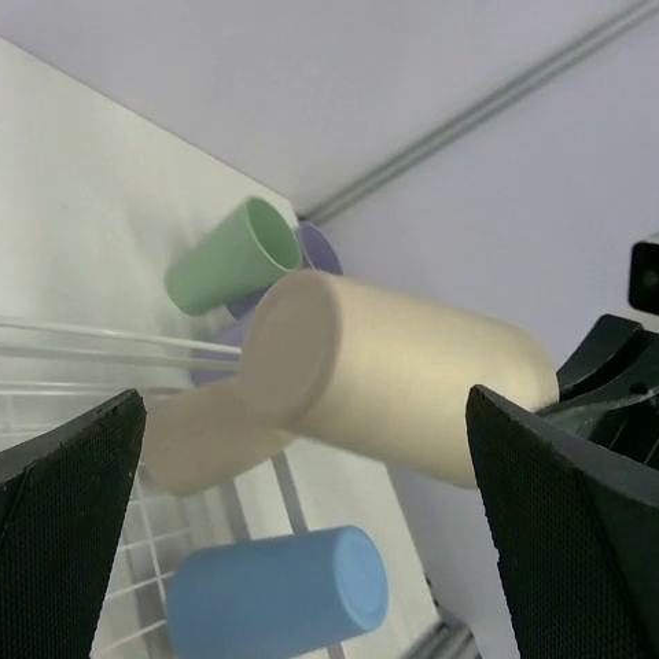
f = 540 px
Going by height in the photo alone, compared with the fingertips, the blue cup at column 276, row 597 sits lower.
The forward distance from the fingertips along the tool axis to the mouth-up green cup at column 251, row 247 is 302 millimetres.
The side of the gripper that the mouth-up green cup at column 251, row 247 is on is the left.
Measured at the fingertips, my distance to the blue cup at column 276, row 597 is 222 millimetres.
